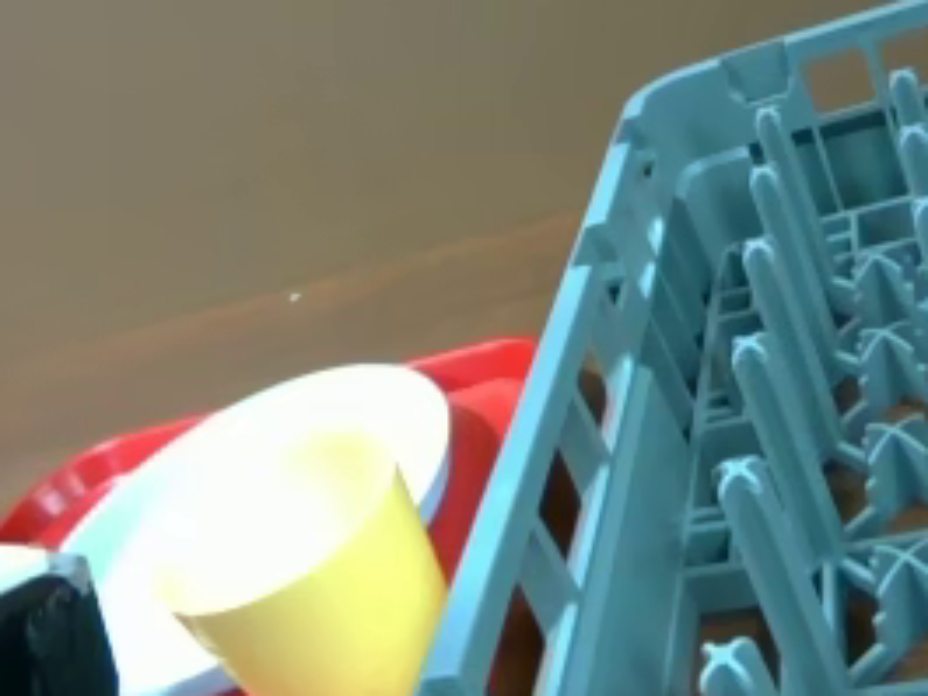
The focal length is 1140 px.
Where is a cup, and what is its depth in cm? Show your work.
Position in the image: (313, 627)
Opposite edges: (229, 668), (412, 494)
Span in pixels = √((412 − 229)² + (668 − 494)²) = 253 px
Physical span ≈ 6.6 cm
Depth = focal length × physical span / span in pixels = 1140 × 6.6 / 253 = 29.7 cm
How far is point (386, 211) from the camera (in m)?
0.688
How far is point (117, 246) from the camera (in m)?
0.728
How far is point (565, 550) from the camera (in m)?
0.325
